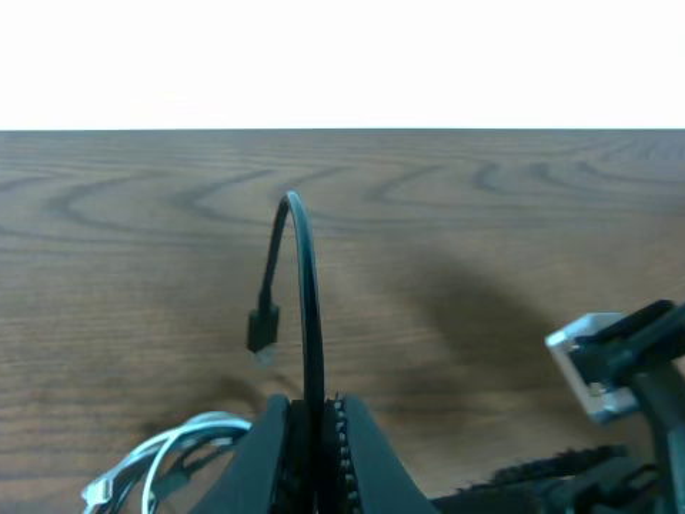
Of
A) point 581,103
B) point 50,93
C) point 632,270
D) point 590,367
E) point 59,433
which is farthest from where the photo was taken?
point 581,103

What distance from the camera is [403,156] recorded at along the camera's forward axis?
0.548m

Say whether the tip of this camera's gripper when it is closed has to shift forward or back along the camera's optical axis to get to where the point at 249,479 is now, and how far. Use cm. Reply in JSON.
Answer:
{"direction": "back", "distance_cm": 3.5}

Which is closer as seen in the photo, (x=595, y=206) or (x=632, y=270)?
(x=632, y=270)

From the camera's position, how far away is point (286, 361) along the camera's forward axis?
0.377 metres

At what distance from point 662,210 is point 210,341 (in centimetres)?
57.2

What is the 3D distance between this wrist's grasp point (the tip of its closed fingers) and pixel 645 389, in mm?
151

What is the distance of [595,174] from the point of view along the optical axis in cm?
61.2

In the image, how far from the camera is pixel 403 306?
43.3 centimetres

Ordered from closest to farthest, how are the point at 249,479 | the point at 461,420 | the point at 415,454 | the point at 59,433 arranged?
the point at 249,479 → the point at 59,433 → the point at 415,454 → the point at 461,420

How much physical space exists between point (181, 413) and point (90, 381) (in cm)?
7.2

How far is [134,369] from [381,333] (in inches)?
8.07

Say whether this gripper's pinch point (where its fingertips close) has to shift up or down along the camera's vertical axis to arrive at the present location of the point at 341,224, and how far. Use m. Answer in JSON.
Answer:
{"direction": "up", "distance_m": 0.066}

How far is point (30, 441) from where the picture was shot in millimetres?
301

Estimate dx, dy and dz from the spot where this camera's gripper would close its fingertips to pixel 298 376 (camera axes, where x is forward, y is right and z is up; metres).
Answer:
(0.277, -0.029, -0.062)

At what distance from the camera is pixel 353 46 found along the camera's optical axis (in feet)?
1.530

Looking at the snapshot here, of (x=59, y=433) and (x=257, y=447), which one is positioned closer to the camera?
(x=257, y=447)

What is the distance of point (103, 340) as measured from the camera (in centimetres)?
35.0

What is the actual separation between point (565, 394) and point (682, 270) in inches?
9.92

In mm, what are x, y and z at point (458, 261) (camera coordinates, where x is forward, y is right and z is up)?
(478, 117, -5)

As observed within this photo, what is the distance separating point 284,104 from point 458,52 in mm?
196

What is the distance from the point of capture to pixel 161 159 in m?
0.464

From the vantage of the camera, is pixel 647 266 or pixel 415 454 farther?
pixel 647 266

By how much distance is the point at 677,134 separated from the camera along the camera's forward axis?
0.710 metres

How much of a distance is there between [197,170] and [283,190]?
0.294ft

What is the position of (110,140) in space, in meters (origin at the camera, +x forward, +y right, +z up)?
(0.461, -0.238, 0.119)

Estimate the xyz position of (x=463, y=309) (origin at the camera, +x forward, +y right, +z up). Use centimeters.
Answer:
(44.6, 11.3, -4.9)
